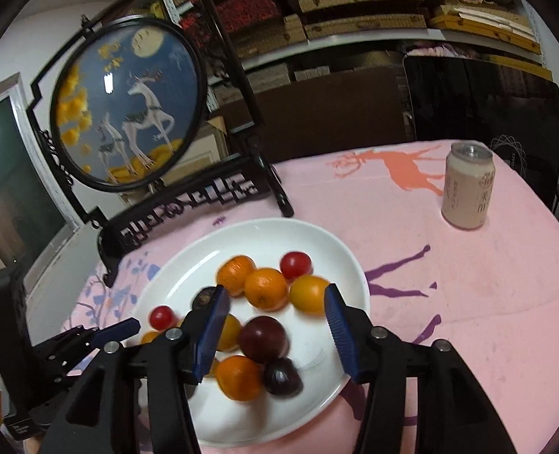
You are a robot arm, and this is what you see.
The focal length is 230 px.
Question: Give me the range from the camera to pixel x=286, y=314. (Unit: millimeters) Reply in plain English.
Answer: The depth is 201 mm.

Question: Give me the range from the camera to the yellow orange near x=309, y=294. (Unit: millimeters) Reply in plain English.
Answer: The depth is 174 mm.

Question: Give me the range from the camera to the pink cloth near x=466, y=286. (Unit: millimeters) Reply in plain English.
Answer: The depth is 154 mm.

Question: Give me the range from the camera to pixel x=148, y=110. (Unit: millimeters) Reply in plain English.
Answer: The depth is 276 mm.

Question: Give me the range from the camera to the deer screen near x=128, y=102. (Unit: millimeters) Reply in plain English.
Answer: The depth is 257 mm.

Question: Give me the range from the camera to the can near x=467, y=185. (Unit: millimeters) Reply in plain English.
Answer: The depth is 173 mm.

Question: Measure the straight-line distance from the deer screen near x=128, y=102 to the pink cloth near x=466, y=286. (Unit: millimeters) Reply in plain English.
Answer: 493 mm

Question: Find the depth of pixel x=329, y=272. (Unit: millimeters) Reply in plain English.
Answer: Looks like 210 mm.

